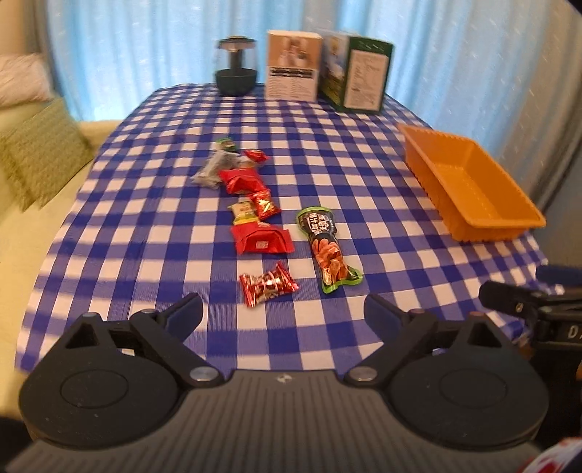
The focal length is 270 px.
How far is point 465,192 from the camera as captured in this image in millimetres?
437

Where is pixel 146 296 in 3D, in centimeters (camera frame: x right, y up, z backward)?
(-14.5, -7.1, -25.6)

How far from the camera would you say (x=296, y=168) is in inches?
17.23

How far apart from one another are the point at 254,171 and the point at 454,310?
325mm

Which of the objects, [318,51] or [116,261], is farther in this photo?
[318,51]

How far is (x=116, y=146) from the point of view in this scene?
46.1 cm

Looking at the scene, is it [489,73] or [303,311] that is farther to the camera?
[489,73]

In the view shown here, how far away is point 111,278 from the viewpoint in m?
0.26

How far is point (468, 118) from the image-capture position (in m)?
0.83

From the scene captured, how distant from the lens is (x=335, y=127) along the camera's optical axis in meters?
0.56

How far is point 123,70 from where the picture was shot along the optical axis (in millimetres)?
911

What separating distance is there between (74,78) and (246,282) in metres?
1.47

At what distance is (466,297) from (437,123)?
90.7 cm

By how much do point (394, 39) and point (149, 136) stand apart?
82.3 cm

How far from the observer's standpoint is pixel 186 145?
0.47 meters

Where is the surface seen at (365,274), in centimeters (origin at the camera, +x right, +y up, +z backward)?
(9.3, -5.0, -29.8)

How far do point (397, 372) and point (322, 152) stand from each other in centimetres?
45.8

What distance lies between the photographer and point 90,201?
0.35 m

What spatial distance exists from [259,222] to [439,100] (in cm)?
96.4

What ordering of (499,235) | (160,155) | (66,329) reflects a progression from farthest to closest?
(160,155) → (499,235) → (66,329)

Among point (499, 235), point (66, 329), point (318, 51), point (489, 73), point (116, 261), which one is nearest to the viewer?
point (66, 329)

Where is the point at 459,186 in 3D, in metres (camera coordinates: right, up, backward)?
(0.348, 0.087, -0.452)

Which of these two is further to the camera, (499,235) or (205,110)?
(205,110)
